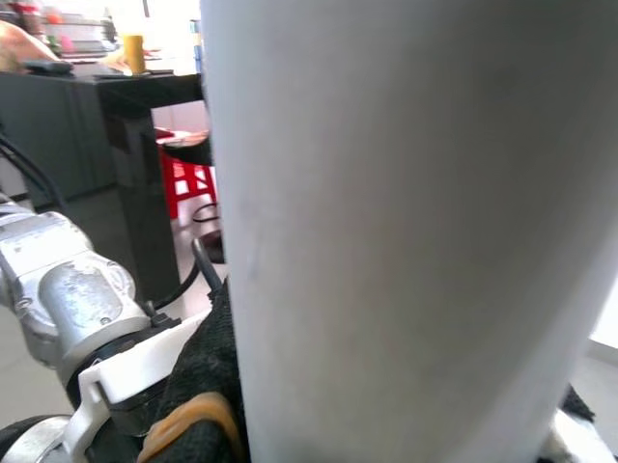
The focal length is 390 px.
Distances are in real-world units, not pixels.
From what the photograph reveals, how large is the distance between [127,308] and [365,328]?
0.232 meters

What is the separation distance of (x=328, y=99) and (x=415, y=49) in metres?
0.010

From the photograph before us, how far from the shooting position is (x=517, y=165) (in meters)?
0.042

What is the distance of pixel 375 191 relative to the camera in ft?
0.146

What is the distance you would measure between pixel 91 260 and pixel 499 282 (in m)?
0.283

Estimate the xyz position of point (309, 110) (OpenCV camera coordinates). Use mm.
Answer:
(0, -14, 44)

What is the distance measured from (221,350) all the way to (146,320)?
0.207 metres

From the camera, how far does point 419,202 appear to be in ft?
0.144

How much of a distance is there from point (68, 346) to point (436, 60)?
0.255 metres

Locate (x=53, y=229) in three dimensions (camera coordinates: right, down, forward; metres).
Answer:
(-0.189, -0.001, 0.282)

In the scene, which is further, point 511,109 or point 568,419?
point 568,419

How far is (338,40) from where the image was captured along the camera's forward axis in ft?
0.135

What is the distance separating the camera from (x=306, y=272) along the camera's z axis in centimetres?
5.0

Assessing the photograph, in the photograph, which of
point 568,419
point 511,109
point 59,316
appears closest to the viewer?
point 511,109

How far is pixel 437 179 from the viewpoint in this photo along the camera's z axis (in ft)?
0.141

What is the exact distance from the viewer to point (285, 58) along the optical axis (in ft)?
0.144

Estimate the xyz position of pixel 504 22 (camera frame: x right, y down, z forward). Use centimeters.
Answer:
(1.9, -2.1, 3.8)

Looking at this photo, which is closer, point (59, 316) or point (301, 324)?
point (301, 324)

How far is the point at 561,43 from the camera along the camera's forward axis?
1.53 inches

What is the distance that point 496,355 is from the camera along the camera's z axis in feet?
0.169

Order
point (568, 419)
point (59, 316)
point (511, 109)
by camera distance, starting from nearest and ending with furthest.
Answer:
point (511, 109)
point (568, 419)
point (59, 316)

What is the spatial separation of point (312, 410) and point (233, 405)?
1.5cm

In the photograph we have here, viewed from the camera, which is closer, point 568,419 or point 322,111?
point 322,111
